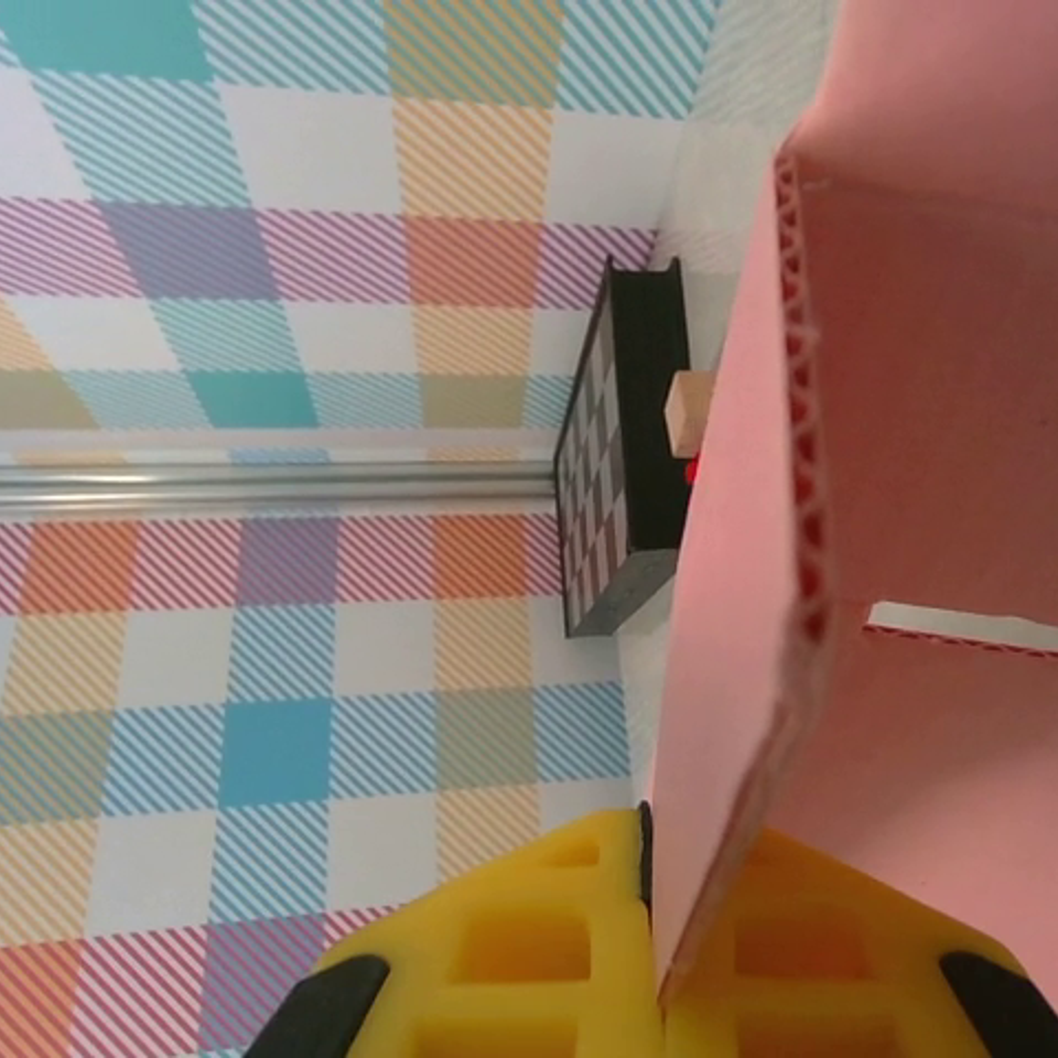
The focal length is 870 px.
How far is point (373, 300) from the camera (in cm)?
60.7
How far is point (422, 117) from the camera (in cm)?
47.4
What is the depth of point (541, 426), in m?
0.792
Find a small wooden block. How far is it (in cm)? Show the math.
Position in the image: (688, 402)
Edges: (677, 457), (694, 370)
Apparent size = √((694 − 677)² + (457 − 370)²) = 89 px
Real size ≈ 4.2 cm
Distance from the camera = focal length × real size ÷ apparent size = 870 × 4.2 ÷ 89 = 41.1 cm
